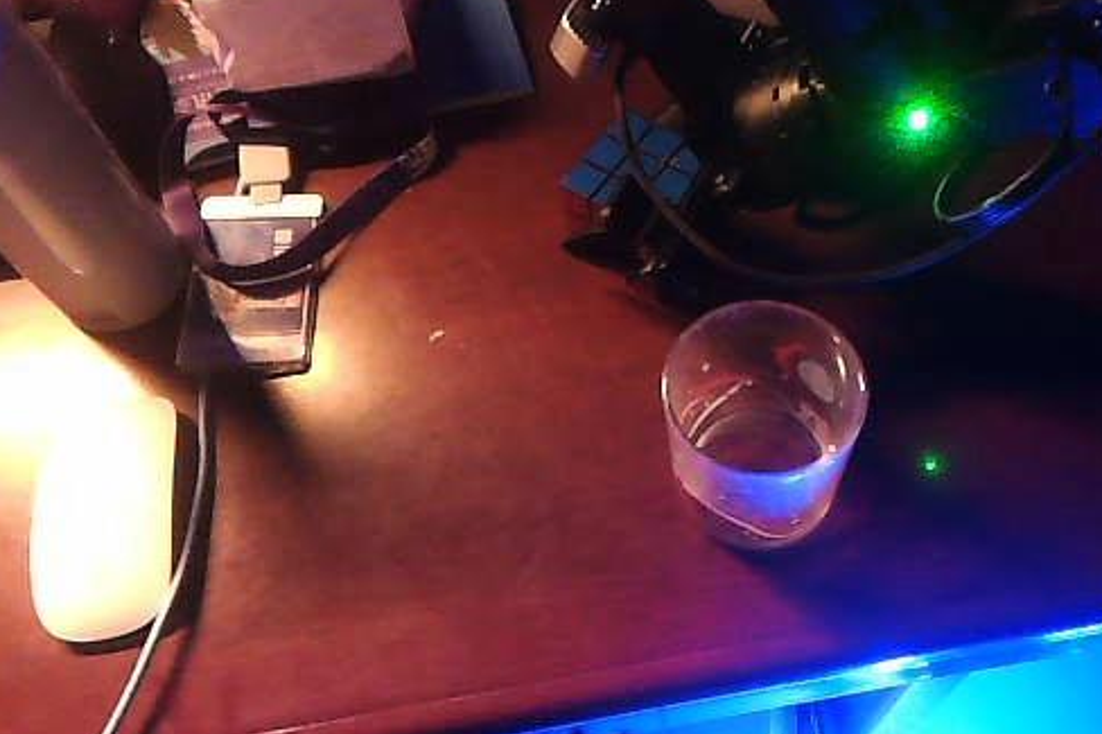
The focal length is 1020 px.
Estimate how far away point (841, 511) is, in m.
0.47
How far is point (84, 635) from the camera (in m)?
0.43
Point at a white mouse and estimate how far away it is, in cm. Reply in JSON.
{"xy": [100, 549], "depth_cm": 44.1}
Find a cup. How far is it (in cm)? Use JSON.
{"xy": [762, 382], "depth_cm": 45.0}
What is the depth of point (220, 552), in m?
0.46
